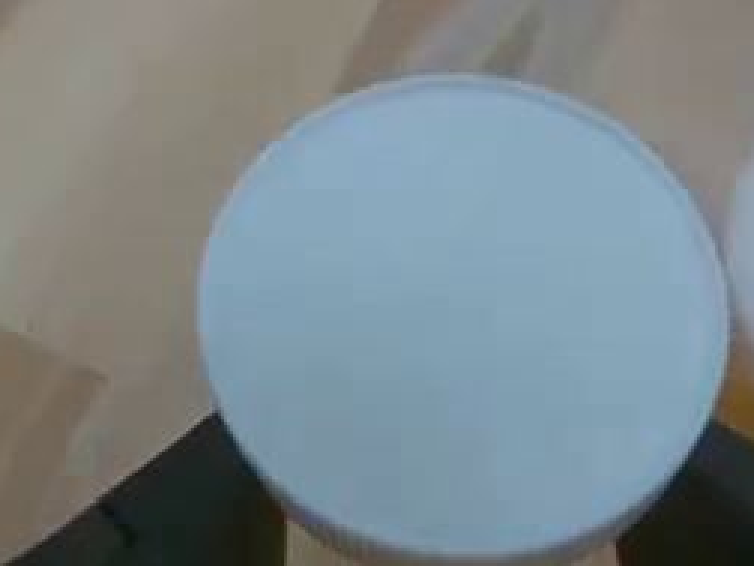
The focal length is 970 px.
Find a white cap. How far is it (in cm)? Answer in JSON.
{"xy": [462, 283], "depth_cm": 7.9}
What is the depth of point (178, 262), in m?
0.194
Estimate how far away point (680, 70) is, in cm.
20.9
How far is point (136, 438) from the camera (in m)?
0.180
